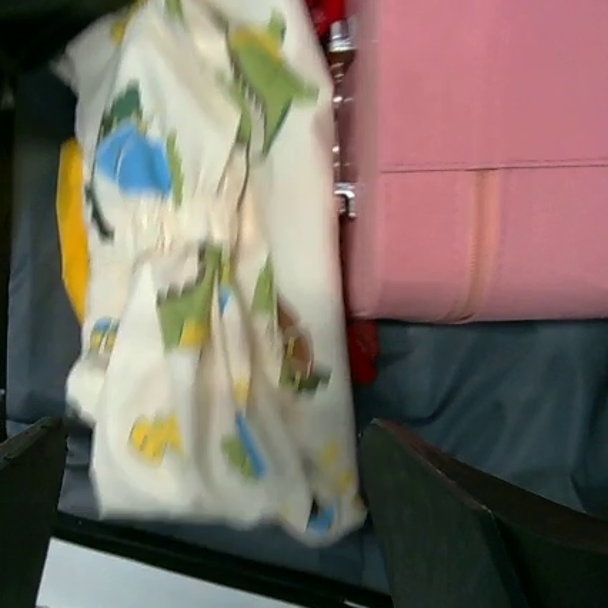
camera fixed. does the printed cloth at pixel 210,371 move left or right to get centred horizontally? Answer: right
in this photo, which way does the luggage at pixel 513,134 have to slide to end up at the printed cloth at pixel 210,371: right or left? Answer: left
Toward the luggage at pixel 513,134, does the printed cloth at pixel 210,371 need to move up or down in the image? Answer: up
